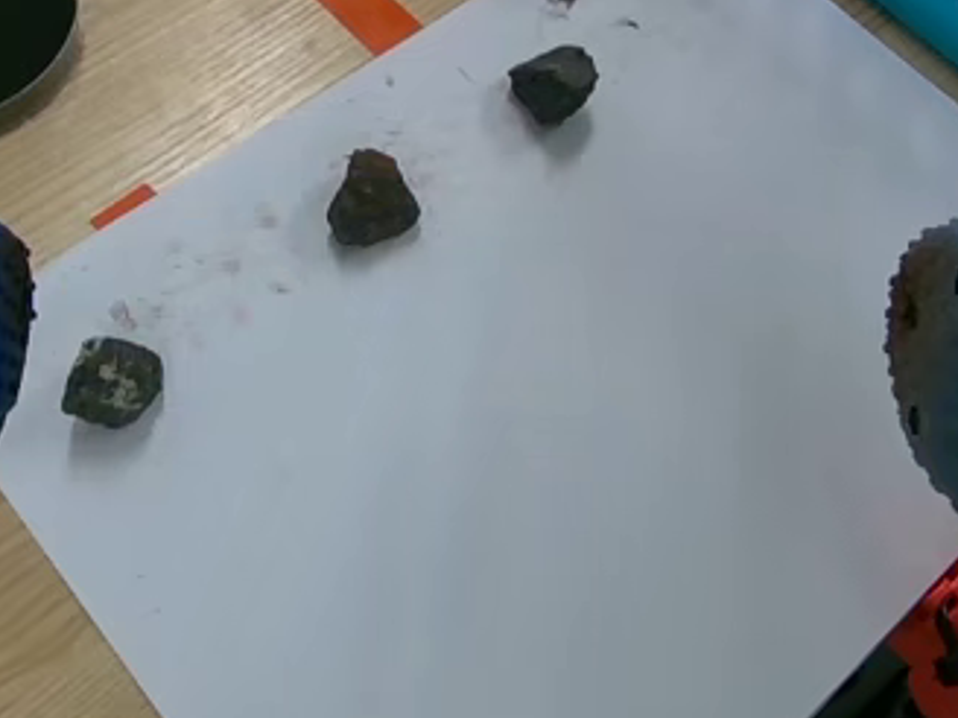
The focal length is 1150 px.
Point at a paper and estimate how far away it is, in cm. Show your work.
Location: (506, 518)
Opposite edges: (358, 74), (812, 711)
Span in pixels = sqrt((812 - 358)^2 + (711 - 74)^2) = 782 px
True span ≈ 21.1 cm
Depth = focal length * true span / span in pixels = 1150 * 21.1 / 782 = 31.0 cm
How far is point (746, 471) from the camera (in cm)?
29.8
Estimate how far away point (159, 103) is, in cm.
34.2
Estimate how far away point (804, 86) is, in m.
0.36
